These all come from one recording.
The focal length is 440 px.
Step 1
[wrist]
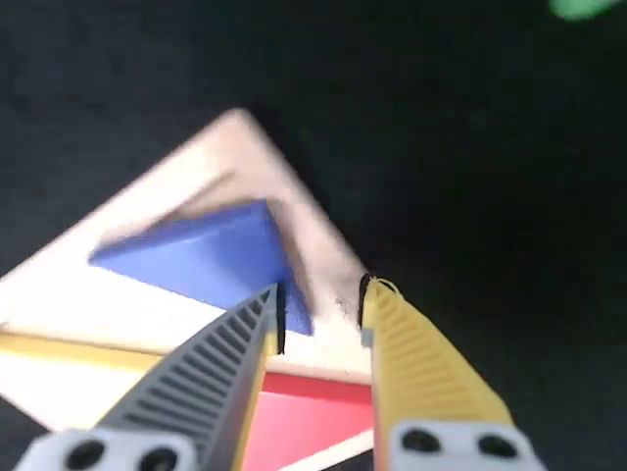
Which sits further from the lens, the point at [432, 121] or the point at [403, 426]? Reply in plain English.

The point at [432, 121] is further away.

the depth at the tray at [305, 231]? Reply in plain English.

About 11.7cm.

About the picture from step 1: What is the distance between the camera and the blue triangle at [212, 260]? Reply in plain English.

I'd estimate 11.5cm.

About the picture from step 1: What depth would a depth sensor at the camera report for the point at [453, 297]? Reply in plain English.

Estimated at 12.9cm.

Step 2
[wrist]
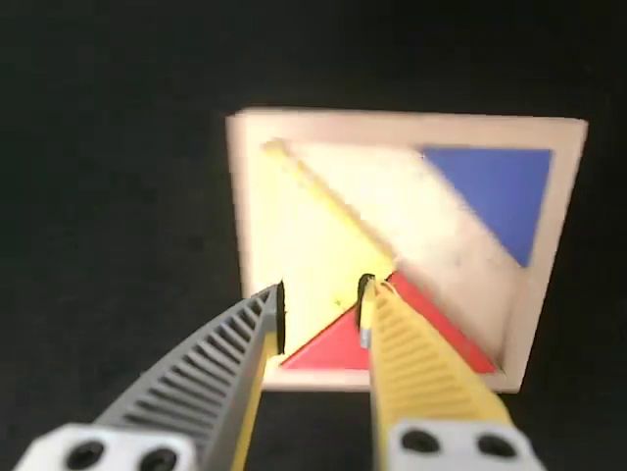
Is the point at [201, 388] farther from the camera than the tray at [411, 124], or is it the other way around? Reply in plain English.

The tray at [411, 124] is further.

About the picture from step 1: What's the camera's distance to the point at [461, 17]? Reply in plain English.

Depth: 9.5cm.

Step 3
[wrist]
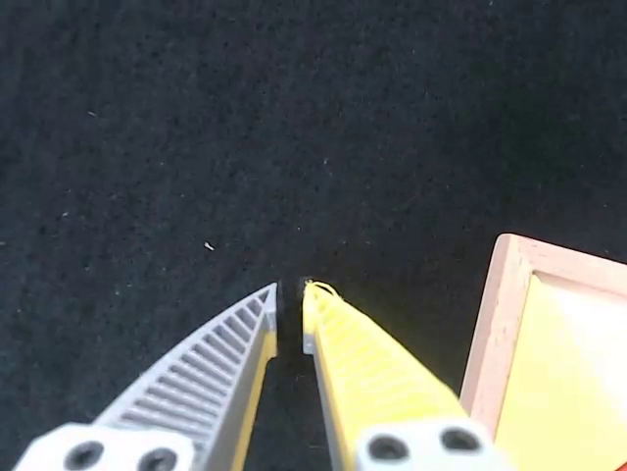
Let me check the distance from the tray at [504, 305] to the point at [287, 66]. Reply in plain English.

Close to 10.3cm.

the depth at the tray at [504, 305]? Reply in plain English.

Looks like 14.0cm.

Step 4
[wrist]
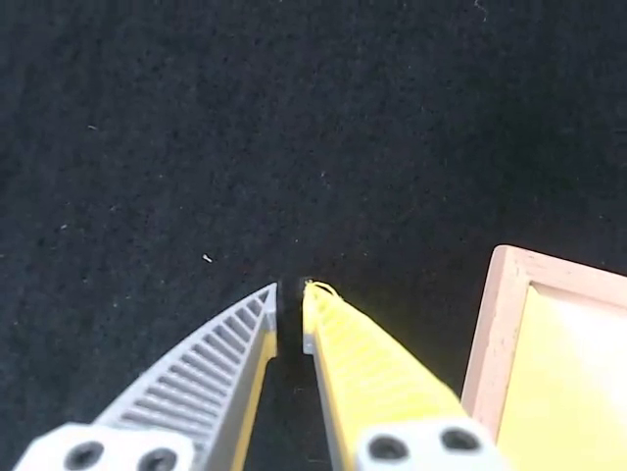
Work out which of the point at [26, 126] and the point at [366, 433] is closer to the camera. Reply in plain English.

Pretty sure it's the point at [366, 433].

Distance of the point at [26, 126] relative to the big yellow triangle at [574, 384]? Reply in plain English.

My estimate is 19.0cm.

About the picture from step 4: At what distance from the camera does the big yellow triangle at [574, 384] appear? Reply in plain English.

That's 14.1cm.

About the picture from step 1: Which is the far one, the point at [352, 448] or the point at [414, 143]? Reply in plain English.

Looks like the point at [352, 448].

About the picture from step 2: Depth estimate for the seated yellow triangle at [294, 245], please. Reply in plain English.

Maybe 17.1cm.

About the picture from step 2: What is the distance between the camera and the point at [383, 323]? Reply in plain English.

It's 11.3cm away.

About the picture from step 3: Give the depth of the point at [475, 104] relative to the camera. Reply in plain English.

Depth: 15.1cm.

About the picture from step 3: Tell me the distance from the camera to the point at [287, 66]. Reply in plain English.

It's 14.6cm away.

